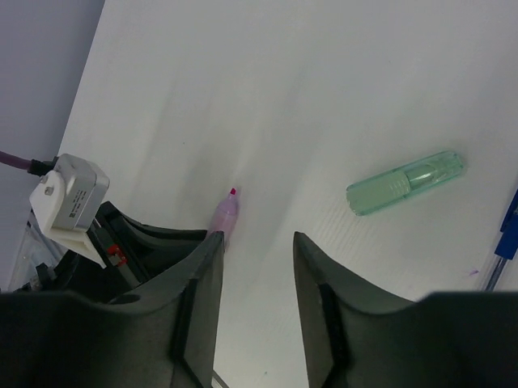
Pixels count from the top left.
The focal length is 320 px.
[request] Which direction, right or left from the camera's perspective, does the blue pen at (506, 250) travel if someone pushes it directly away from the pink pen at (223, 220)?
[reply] Right.
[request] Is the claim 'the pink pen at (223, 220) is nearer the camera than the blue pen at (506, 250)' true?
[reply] No.
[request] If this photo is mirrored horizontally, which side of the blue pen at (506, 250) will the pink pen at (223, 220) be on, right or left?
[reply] Right.
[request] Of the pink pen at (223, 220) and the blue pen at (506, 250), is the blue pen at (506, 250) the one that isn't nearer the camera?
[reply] No.
